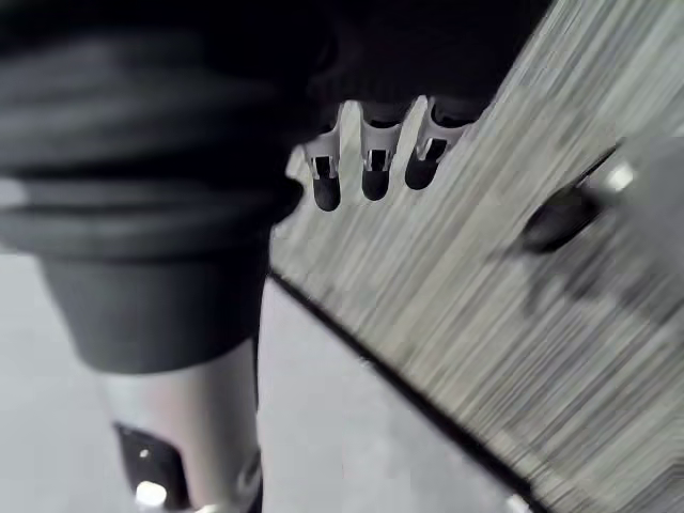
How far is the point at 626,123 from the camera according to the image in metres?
0.504

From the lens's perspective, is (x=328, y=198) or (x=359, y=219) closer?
(x=328, y=198)

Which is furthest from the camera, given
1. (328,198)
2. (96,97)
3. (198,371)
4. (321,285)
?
(321,285)

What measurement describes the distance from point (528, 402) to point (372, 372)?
0.933 ft

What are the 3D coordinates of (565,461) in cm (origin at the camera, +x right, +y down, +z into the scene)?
(39.8, 32.8, 55.0)

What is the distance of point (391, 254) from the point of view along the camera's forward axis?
2.258 feet

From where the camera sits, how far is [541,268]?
564 mm

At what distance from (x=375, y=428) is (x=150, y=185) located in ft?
2.002

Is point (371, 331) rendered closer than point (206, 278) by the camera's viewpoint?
No

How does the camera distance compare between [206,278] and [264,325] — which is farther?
[264,325]

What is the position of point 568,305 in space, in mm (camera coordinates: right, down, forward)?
(396, 60, 545)

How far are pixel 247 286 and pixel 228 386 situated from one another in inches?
0.86

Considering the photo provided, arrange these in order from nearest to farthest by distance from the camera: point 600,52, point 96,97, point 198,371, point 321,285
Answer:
1. point 96,97
2. point 198,371
3. point 600,52
4. point 321,285

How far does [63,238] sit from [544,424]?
71.6 centimetres

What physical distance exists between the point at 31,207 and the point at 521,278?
2.146 ft

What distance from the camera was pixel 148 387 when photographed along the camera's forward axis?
62 mm

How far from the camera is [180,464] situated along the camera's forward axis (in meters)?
0.067

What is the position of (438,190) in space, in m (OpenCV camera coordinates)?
(0.207, -0.155, 0.636)

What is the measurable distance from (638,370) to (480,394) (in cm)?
24.4

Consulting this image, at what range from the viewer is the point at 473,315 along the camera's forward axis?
620 mm

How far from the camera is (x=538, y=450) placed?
57.1 cm

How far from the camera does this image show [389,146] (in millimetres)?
156

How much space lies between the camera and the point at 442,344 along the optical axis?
65.1 centimetres
